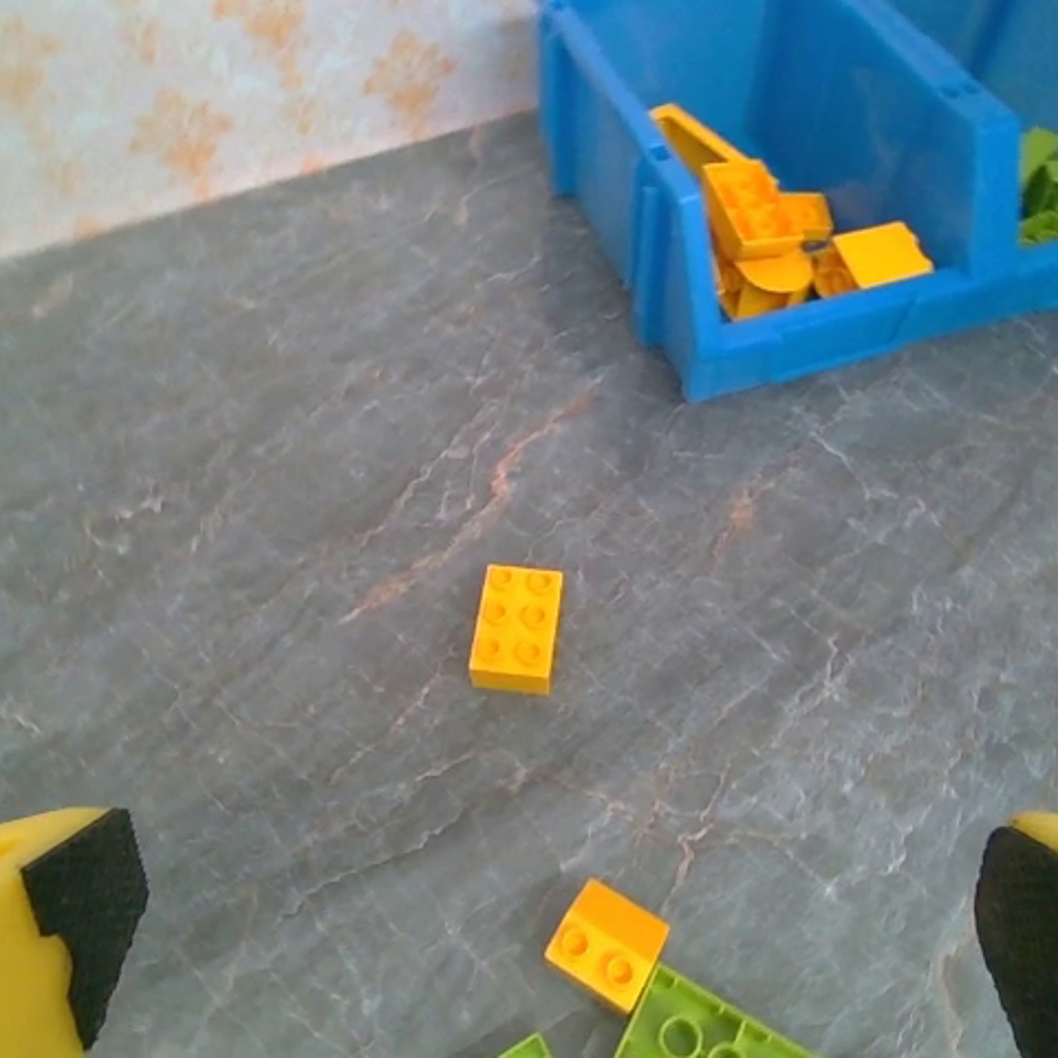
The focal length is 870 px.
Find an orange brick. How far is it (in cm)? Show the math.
Location: (519, 627)
Edges: (507, 691), (523, 566)
Apparent size = √((523 - 507)² + (691 - 566)²) = 126 px
Actual size ≈ 5.2 cm
Depth = focal length × actual size / apparent size = 870 × 5.2 / 126 = 35.9 cm
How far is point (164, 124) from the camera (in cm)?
50.1
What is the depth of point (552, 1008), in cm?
29.1
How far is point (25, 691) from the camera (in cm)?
35.7
